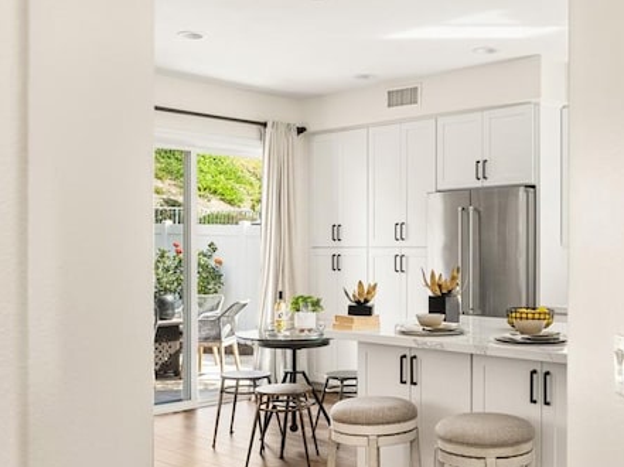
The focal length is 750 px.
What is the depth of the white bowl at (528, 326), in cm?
336.1
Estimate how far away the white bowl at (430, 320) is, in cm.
367.2
